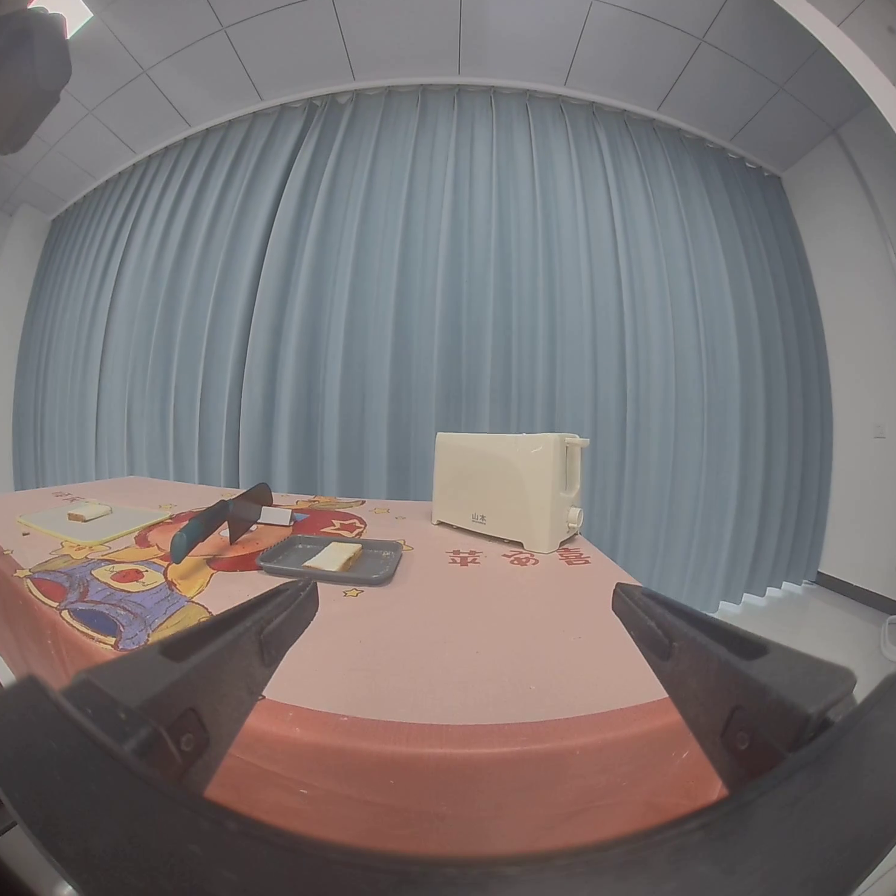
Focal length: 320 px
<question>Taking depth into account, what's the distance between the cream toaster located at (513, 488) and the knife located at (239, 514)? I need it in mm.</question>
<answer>They're about 388 millimetres apart.</answer>
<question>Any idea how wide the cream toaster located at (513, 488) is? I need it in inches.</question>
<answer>About 5.9 inches, judging by the image.</answer>
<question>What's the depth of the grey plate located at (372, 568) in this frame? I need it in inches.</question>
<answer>The depth is 12.9 inches.</answer>
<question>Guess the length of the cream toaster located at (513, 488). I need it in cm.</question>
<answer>It's 23.6 centimetres long.</answer>
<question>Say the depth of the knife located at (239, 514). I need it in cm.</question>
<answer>Looks like 37.7 centimetres.</answer>
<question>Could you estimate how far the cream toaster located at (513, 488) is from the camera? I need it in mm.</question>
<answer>The depth is 430 millimetres.</answer>
